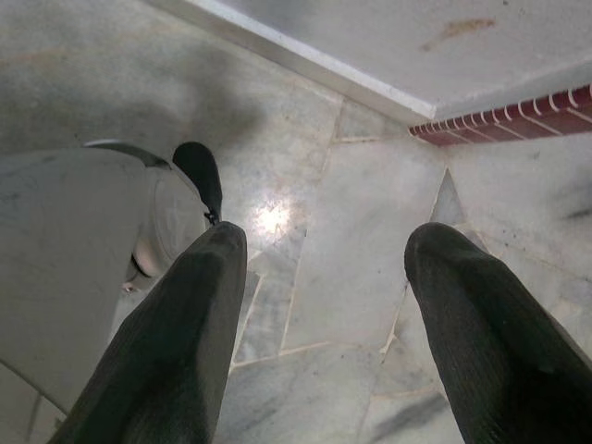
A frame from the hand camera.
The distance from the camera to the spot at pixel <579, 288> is 29.9 inches.
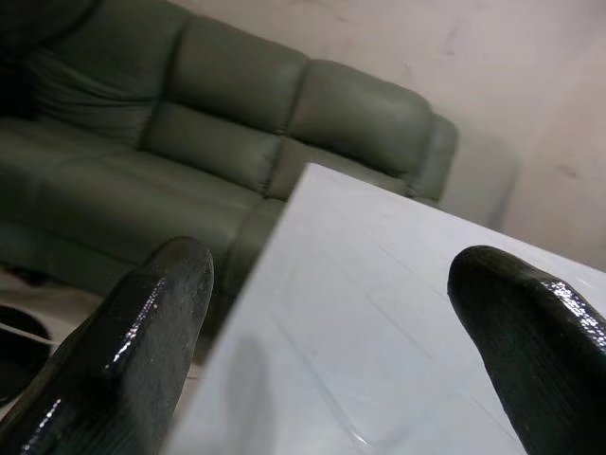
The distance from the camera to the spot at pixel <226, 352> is 8.7 inches.
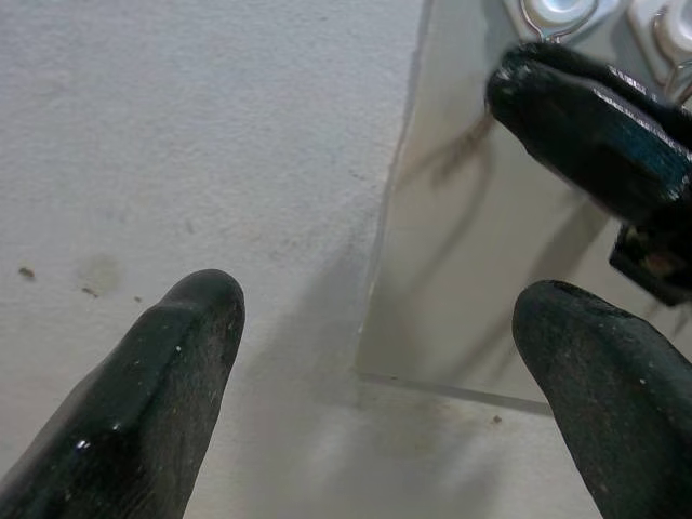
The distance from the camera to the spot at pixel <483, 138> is 7.7 inches.
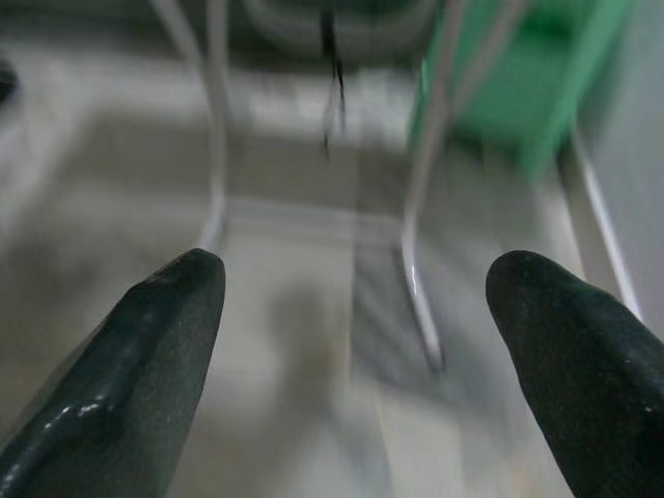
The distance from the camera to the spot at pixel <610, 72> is 33.3 inches.
